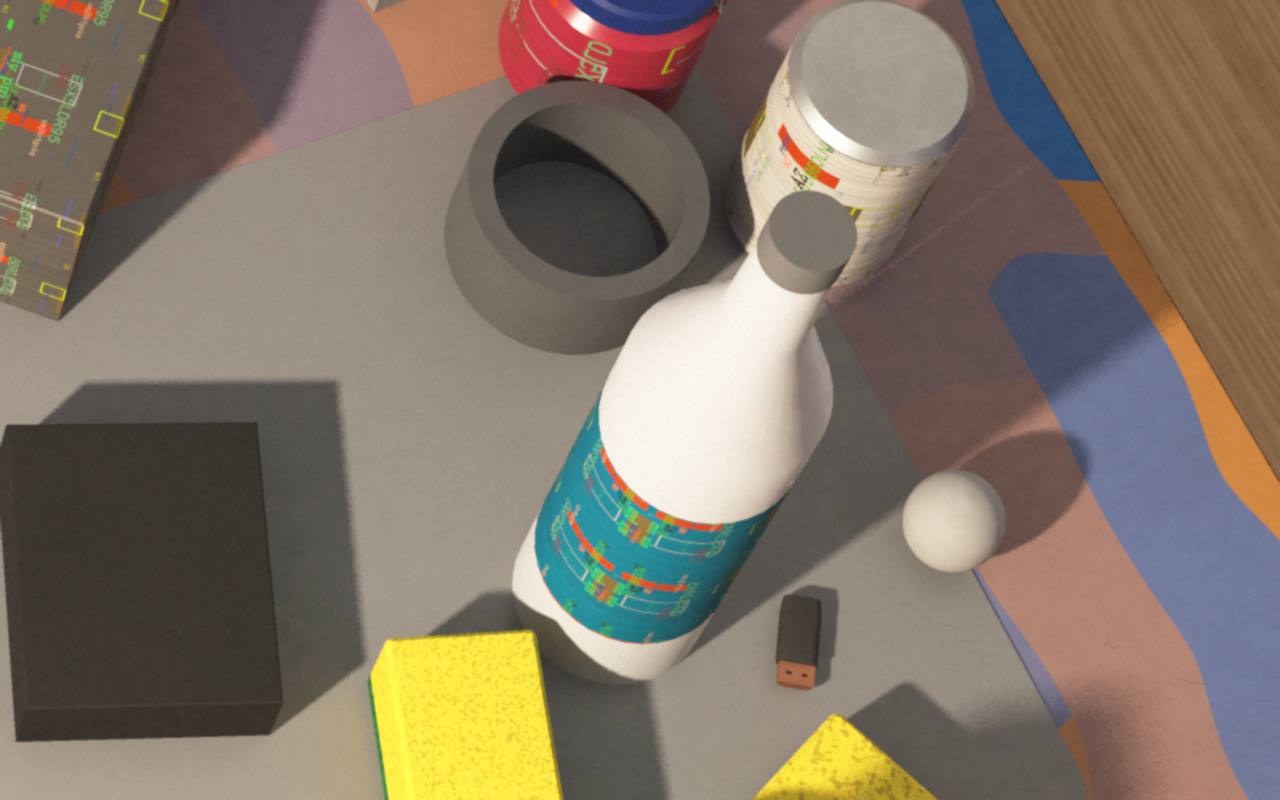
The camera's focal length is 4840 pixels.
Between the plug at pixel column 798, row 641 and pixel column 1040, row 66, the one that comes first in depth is the plug at pixel column 798, row 641.
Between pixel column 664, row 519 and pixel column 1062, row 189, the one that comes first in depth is pixel column 664, row 519.
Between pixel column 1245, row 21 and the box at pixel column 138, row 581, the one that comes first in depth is the box at pixel column 138, row 581.
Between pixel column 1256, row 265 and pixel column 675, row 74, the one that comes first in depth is pixel column 675, row 74.
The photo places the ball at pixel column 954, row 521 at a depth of 186 centimeters.
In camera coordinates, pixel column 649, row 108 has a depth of 189 centimeters.
